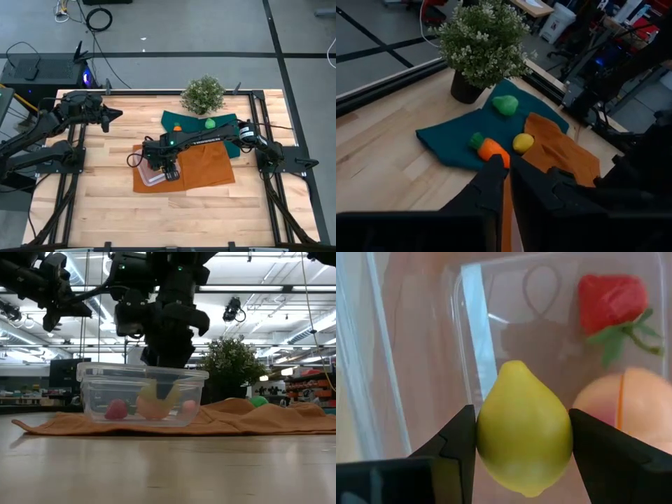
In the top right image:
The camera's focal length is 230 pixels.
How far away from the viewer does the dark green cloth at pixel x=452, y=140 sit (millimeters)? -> 407mm.
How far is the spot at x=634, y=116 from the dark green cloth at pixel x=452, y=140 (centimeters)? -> 377.2cm.
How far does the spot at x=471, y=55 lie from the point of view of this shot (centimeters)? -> 39.7cm.
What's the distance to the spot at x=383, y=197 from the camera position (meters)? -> 0.290m.
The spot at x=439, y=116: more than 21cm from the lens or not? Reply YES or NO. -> YES.
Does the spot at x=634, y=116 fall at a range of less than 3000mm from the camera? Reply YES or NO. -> NO.
